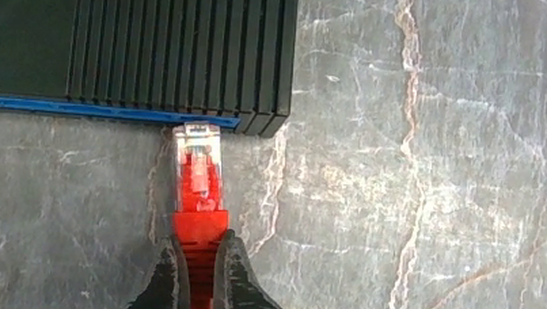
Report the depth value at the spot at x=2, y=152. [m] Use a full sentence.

In camera coordinates, the spot at x=2, y=152 has a depth of 0.149m.

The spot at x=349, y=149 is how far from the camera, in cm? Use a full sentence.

From the viewpoint of this photo, the spot at x=349, y=149 is 16.5cm away.

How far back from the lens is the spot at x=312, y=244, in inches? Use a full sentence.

The depth of the spot at x=312, y=244 is 6.3in.

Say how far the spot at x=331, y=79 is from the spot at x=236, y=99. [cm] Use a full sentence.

distance from the spot at x=331, y=79 to the spot at x=236, y=99 is roughly 3.7cm

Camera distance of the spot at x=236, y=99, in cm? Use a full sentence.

In camera coordinates, the spot at x=236, y=99 has a depth of 13.9cm.

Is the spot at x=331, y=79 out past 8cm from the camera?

yes

